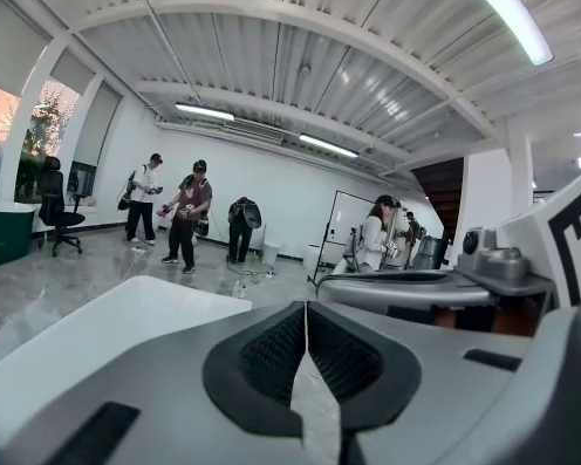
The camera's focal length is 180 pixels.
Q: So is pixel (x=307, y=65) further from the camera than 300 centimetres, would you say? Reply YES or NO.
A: NO
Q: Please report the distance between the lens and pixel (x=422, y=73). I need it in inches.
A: Estimated at 39.2 inches.
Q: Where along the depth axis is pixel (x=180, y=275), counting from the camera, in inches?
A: It's about 86.7 inches away.
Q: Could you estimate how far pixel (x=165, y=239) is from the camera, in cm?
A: That's 337.8 centimetres.
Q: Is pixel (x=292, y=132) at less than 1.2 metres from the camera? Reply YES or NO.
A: NO
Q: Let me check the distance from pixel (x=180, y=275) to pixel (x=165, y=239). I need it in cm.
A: It's about 170.7 centimetres.
